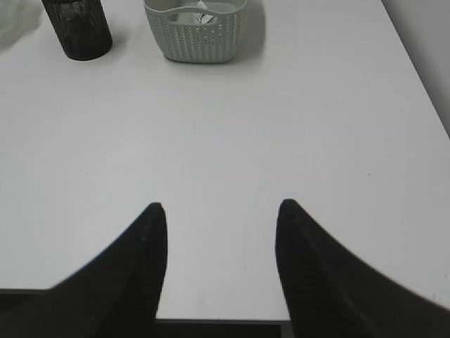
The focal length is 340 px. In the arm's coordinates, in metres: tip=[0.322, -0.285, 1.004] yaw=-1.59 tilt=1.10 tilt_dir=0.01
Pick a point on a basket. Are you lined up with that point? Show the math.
Basket: pixel (185, 40)
Going straight down, the gripper lands: below the picture
Error right in the picture ~ -0.056 m
Error up in the picture ~ 0.377 m
Picture right, in the arm's axes = (cos(yaw), sin(yaw)) = (cos(-1.59), sin(-1.59)) = (-0.019, -1.000)
Picture up, in the arm's axes = (-sin(yaw), cos(yaw)) = (1.000, -0.019)
Move = error right * picture right + error up * picture up = -0.056 * (-0.019, -1.000) + 0.377 * (1.000, -0.019) = (0.378, 0.049) m
Goal = tip + move = (0.322, -0.285) + (0.378, 0.049) = (0.700, -0.236) m
Length of the move = sqrt(0.378**2 + 0.049**2) = 0.381 m
Lined up (within 0.02 m)? 0.381 >= 0.02, so no
